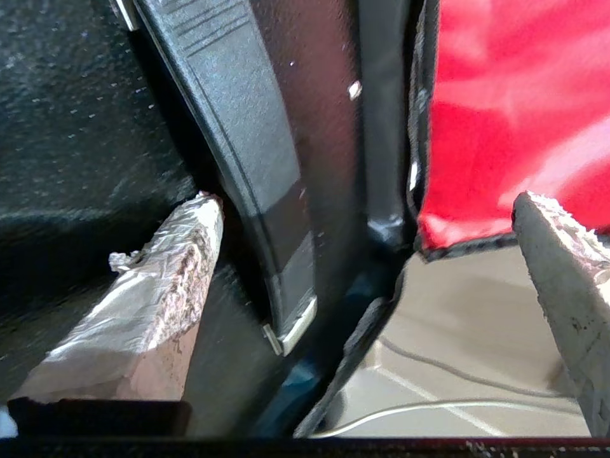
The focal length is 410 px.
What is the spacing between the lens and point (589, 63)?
8.55 inches

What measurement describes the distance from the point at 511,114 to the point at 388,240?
0.112m

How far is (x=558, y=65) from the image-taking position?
0.220 meters

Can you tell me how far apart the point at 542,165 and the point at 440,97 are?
86mm

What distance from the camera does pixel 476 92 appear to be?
237mm

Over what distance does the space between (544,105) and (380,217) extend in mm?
121

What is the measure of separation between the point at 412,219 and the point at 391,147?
0.195 ft

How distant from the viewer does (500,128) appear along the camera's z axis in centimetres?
24.9

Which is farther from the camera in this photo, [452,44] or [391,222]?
[391,222]

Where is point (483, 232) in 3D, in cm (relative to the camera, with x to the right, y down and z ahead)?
(12.7, 0.3, 28.3)

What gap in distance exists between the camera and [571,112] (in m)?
0.236

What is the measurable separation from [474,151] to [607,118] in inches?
3.12

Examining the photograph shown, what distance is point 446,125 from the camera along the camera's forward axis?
253mm

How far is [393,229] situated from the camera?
285 mm

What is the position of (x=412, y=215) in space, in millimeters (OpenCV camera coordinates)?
(74, -9, 279)

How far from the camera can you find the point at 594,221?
0.274m

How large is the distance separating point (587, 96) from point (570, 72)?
0.067 ft

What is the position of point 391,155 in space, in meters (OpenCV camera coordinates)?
(0.053, -0.045, 0.249)

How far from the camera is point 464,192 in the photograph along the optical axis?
28.0 centimetres
